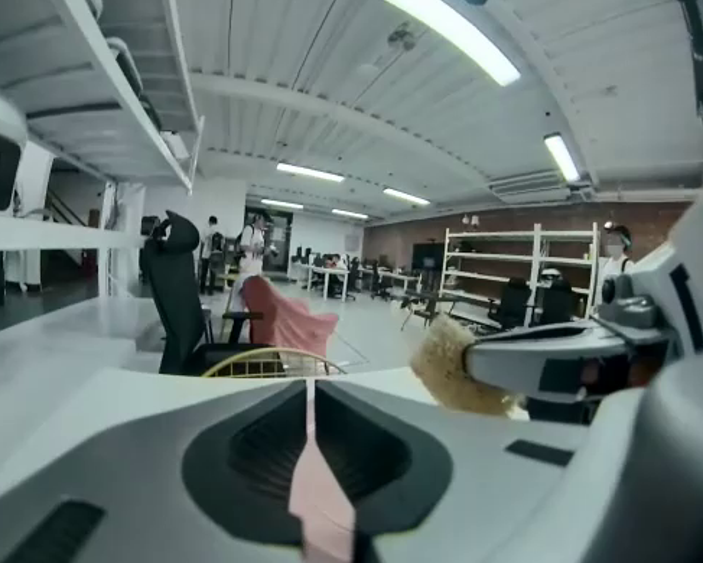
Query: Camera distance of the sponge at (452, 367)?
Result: Approx. 15.7cm.
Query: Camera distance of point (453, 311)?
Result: Approx. 467.8cm.
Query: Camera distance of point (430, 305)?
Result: Approx. 330.5cm.
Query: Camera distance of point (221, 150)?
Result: Approx. 313.1cm.
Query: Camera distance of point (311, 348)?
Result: Approx. 154.4cm.
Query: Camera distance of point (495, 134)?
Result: Approx. 240.4cm.
